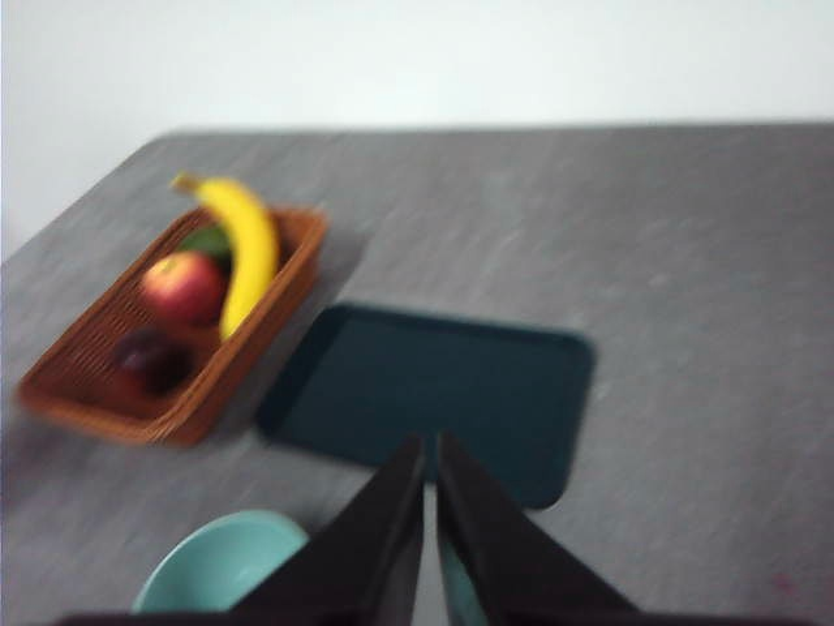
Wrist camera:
- How much should the end effector move right or left, up or down, and forward or back to get to the teal bowl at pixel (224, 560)? In m, please. Answer in a sentence.
- Relative to the gripper's fingertips, the teal bowl is positioned 0.137 meters to the left, 0.228 meters down and 0.206 meters forward.
